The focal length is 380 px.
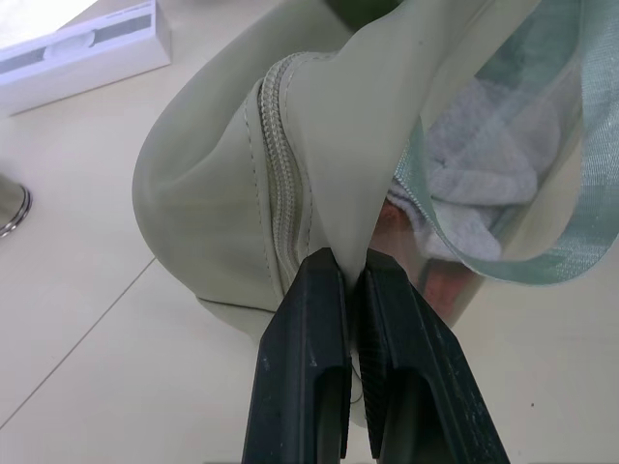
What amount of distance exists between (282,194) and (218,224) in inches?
1.03

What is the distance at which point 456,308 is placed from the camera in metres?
0.20

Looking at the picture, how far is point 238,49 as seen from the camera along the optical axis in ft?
0.38

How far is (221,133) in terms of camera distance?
106 millimetres

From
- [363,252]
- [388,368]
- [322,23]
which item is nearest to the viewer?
[388,368]

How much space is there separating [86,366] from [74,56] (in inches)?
11.82

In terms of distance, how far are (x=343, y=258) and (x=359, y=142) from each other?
0.03m

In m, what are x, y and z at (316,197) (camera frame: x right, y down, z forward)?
(0.001, -0.008, 0.089)

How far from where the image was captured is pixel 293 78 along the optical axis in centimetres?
9.3

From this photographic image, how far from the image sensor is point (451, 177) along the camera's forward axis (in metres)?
0.18

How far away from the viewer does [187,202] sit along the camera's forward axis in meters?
0.11

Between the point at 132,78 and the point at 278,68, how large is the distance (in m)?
0.36

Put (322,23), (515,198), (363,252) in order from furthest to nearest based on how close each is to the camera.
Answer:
(515,198) > (322,23) > (363,252)

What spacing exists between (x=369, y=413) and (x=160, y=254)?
0.286 ft

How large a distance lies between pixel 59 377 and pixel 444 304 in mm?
237

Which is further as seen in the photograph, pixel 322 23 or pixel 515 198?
pixel 515 198

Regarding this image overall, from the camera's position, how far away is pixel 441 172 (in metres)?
0.18

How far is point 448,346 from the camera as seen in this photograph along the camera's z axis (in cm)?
6.4

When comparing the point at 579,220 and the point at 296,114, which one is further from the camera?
the point at 579,220

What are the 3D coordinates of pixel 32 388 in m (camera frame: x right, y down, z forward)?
(-0.175, 0.098, 0.237)

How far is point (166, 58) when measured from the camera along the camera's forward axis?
0.38 metres

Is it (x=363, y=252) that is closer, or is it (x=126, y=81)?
(x=363, y=252)

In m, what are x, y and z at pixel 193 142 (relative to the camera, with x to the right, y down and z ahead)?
(-0.033, -0.026, 0.108)
